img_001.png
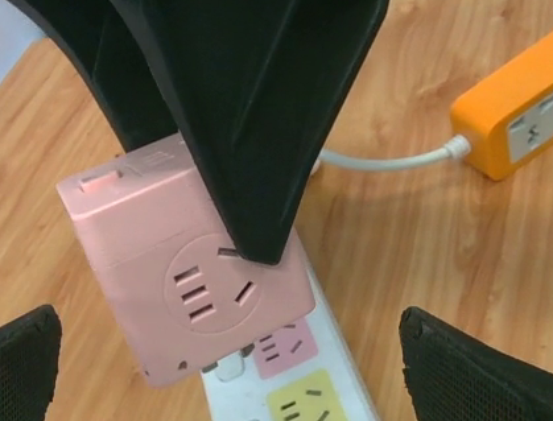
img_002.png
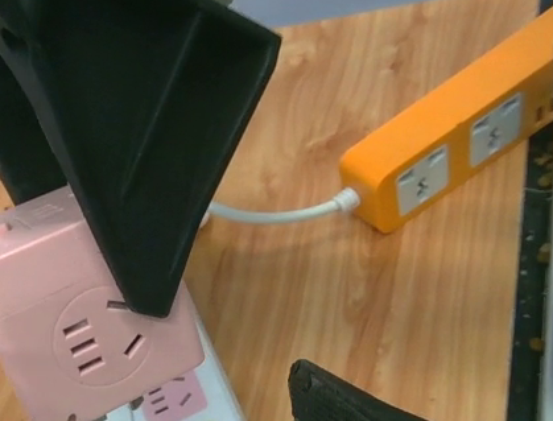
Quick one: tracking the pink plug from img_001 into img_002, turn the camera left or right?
left
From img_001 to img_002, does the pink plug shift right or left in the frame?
left
